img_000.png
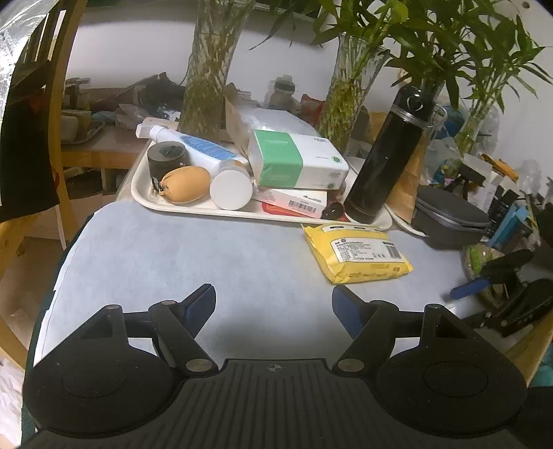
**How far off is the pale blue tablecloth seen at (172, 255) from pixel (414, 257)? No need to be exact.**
37 cm

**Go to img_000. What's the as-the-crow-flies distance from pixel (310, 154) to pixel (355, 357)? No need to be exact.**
32 cm

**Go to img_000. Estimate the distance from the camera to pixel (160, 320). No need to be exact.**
8 cm

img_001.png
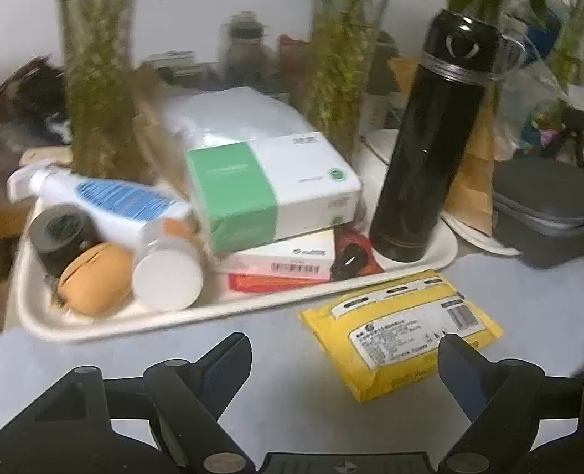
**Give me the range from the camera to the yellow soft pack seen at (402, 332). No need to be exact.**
28 cm

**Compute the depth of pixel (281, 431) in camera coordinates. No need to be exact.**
25 cm

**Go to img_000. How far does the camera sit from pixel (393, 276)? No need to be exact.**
32 cm

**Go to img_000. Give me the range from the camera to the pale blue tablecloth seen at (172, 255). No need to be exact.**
26 cm

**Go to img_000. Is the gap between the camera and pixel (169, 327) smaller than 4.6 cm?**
no

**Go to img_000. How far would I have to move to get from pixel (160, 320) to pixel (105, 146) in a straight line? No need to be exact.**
67 cm

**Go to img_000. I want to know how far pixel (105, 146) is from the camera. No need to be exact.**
55 cm

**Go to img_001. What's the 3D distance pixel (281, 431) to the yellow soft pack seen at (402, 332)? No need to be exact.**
11 cm

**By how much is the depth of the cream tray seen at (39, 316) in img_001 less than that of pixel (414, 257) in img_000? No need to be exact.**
10 cm

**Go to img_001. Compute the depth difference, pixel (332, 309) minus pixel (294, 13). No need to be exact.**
-55 cm

